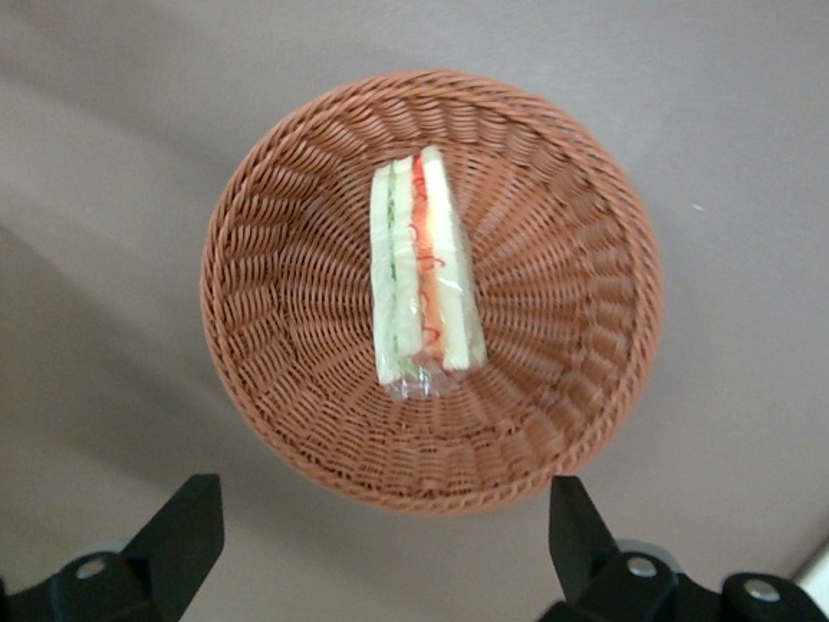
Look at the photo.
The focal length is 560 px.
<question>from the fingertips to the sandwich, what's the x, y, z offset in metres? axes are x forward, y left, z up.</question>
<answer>(0.139, -0.009, 0.068)</answer>
